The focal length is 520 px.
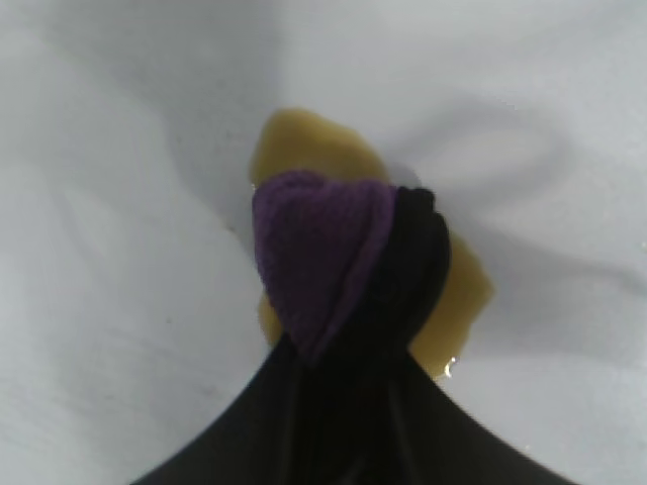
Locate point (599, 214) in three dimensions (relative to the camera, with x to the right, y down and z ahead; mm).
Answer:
(63, -4, 120)

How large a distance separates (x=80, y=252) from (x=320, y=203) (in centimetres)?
8.9

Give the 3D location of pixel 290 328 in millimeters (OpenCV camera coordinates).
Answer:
(-7, 20, 106)

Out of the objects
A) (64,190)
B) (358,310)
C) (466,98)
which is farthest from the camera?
(64,190)

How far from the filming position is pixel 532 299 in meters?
0.13

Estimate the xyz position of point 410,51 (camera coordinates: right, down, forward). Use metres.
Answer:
(0.020, -0.042, 0.122)

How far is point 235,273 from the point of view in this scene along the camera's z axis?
0.478 ft

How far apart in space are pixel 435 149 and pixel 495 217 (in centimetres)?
2.2

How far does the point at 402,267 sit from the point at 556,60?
0.06m

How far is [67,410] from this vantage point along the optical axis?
6.75 inches

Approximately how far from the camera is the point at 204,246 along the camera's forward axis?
146mm

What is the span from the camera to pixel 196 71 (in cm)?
13.5

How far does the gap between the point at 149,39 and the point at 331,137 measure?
0.05 meters

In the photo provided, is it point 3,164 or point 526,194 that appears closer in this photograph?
point 526,194

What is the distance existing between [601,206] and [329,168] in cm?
6.5

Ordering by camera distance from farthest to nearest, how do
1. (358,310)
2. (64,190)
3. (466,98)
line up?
(64,190) → (466,98) → (358,310)

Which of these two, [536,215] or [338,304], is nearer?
[338,304]

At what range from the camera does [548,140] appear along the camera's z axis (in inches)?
4.69

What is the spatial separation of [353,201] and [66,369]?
0.391ft

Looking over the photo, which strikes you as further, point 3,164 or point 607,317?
point 3,164

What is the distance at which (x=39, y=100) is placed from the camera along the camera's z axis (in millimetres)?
148

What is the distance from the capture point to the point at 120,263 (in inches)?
6.05

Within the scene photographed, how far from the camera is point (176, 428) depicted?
16.2 cm
